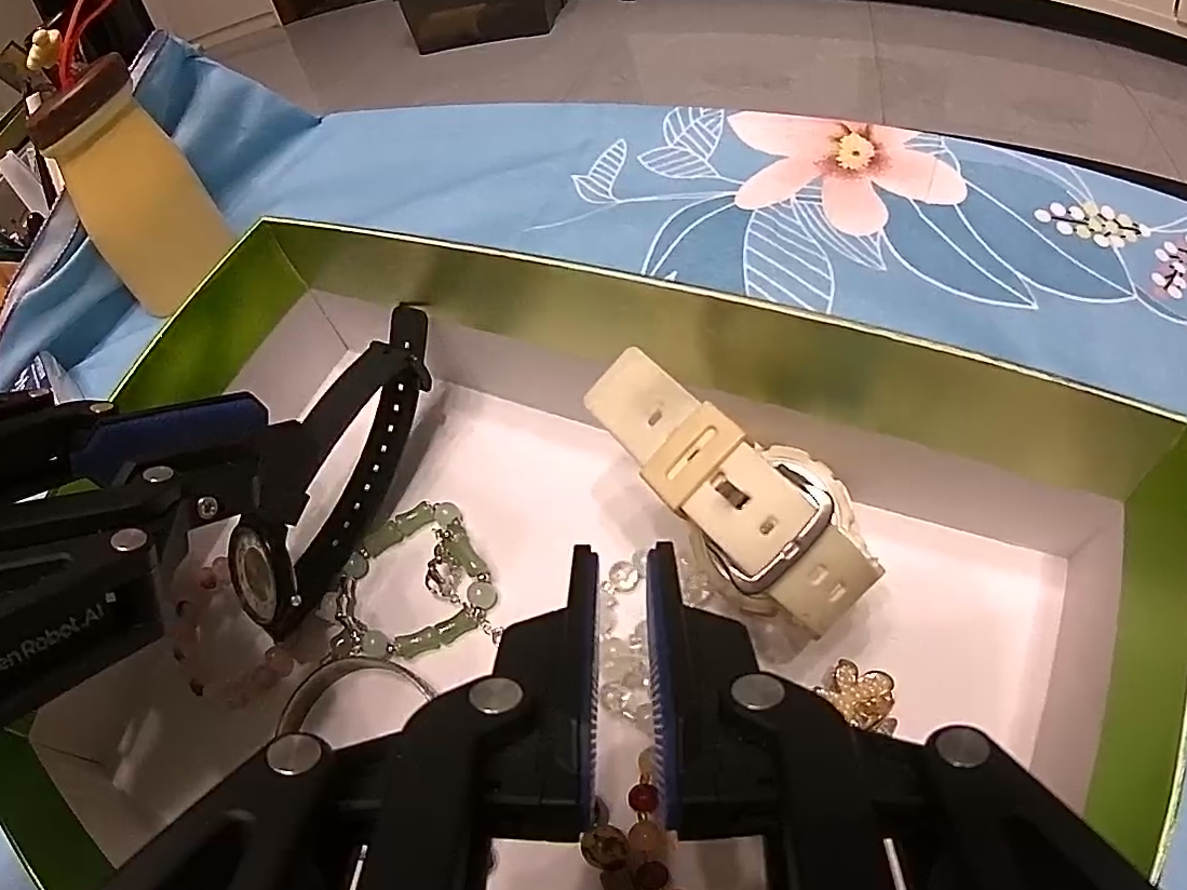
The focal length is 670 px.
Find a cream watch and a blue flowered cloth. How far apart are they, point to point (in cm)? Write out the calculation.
Cream watch: pixel (772, 513), depth ≈ 12.4 cm
Blue flowered cloth: pixel (1060, 304), depth ≈ 21.5 cm
Gap in the image plane ≈ 15.0 cm
Depth gap = 21.5 − 12.4 = 9.1 cm
Total distance = √(gap in the image plane² + depth gap²) = √(15.0² + 9.1²) = 17.5 cm
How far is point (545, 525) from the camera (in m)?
0.194
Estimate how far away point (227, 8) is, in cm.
197.0
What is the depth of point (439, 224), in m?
0.294
